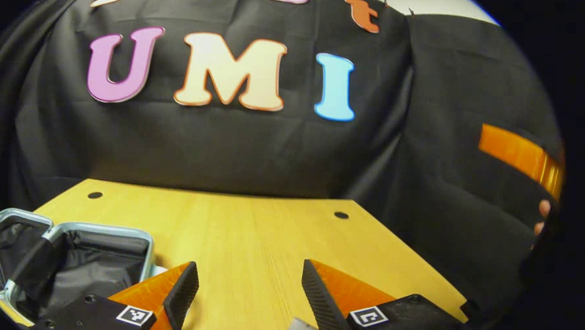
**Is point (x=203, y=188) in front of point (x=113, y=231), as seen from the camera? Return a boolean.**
false

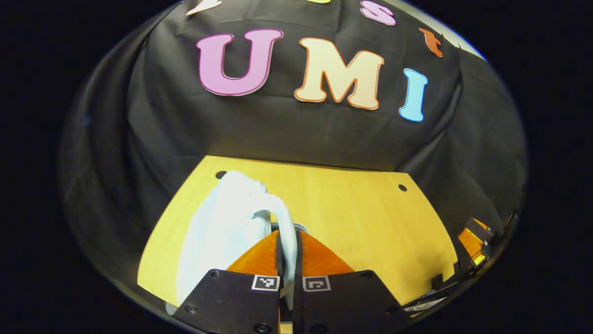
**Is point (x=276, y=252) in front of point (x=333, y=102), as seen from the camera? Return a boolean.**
true

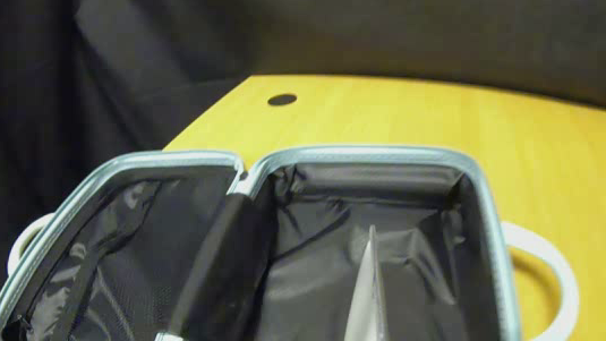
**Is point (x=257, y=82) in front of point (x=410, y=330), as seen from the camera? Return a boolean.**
false

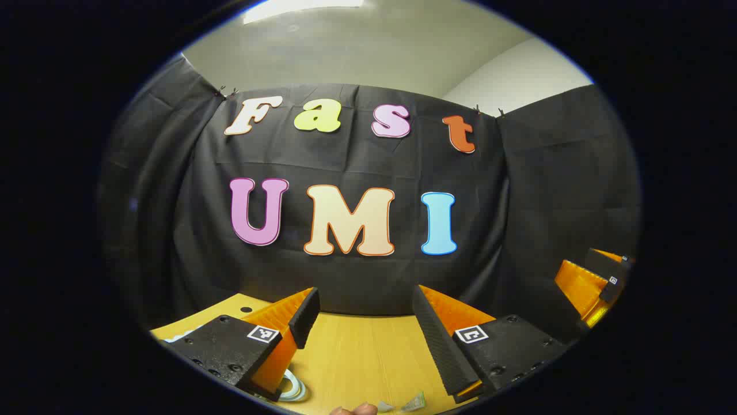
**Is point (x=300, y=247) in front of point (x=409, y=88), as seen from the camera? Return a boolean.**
true

